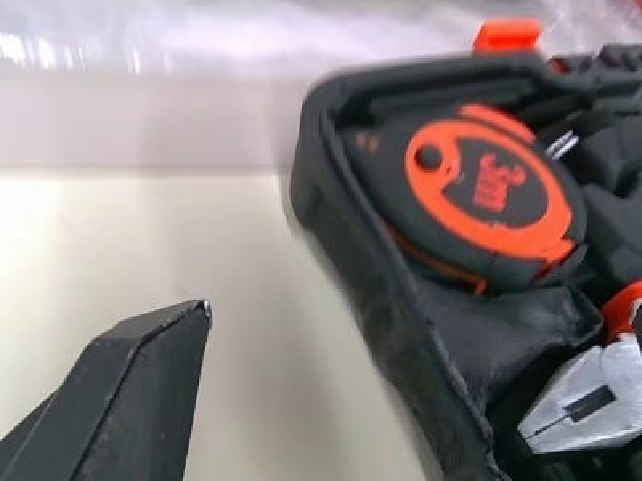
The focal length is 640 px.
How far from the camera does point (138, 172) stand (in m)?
0.178

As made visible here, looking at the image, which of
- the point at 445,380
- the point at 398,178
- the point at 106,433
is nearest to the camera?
the point at 106,433

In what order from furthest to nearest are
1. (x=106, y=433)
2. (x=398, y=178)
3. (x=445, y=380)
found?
(x=398, y=178) → (x=445, y=380) → (x=106, y=433)

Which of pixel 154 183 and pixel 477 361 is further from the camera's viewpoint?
pixel 154 183

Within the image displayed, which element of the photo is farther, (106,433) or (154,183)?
(154,183)

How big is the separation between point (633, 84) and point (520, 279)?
0.115 metres

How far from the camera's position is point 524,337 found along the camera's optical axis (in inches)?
5.66

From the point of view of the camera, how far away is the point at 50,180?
17.0 centimetres

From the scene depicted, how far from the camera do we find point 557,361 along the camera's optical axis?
14.4 centimetres

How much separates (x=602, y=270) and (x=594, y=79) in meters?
0.080

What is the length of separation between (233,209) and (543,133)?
103mm

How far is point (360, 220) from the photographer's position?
0.491 ft

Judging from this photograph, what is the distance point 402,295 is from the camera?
0.137 m

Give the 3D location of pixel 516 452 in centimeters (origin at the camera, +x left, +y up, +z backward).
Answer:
(-4.0, -4.4, -12.4)

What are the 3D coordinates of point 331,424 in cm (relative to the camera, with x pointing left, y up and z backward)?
(-0.2, -4.2, -14.2)

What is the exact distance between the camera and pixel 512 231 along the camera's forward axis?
0.502ft

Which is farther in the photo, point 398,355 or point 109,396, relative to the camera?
point 398,355

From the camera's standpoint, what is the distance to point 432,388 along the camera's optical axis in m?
0.129

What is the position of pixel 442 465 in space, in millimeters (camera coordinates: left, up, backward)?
(-26, -50, -133)

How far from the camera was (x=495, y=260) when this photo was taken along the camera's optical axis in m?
0.147

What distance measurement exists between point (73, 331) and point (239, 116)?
0.086m

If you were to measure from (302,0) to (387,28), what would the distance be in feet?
0.110

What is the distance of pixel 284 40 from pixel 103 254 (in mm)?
107
